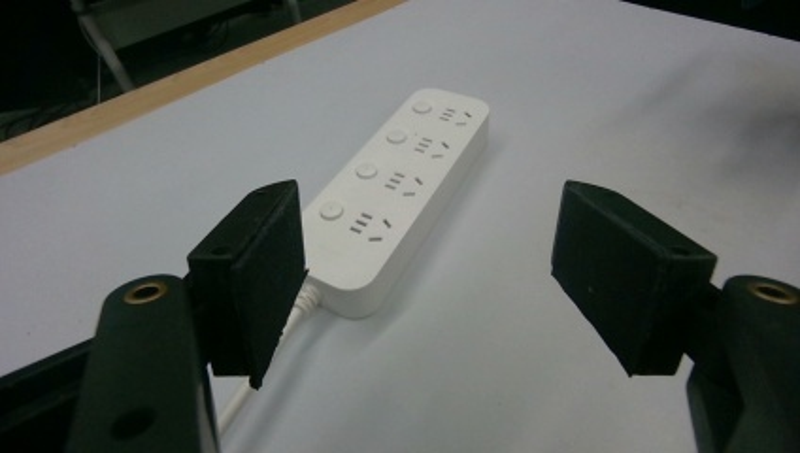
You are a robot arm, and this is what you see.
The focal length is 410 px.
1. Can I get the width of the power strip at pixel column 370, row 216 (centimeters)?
7.2 cm
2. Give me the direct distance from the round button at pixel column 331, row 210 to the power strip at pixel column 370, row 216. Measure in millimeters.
26 mm
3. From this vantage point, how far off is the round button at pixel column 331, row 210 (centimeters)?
26.3 cm
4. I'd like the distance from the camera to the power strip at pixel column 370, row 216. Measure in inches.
10.2 in
